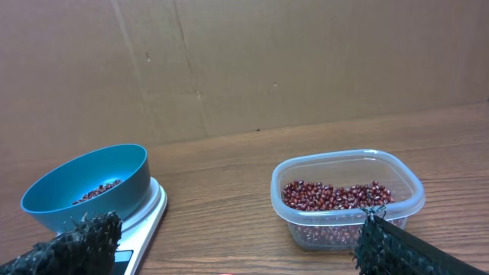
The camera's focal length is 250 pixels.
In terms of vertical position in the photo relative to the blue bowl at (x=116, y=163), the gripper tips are further down.
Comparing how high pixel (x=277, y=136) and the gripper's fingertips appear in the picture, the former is higher.
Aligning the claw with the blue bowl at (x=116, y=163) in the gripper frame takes 23 centimetres to the left and 15 centimetres down.
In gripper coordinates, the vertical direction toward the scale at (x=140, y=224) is down.
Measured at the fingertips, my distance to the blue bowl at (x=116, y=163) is 41 centimetres.
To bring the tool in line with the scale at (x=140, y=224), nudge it left.
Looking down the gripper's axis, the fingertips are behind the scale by 20 centimetres.
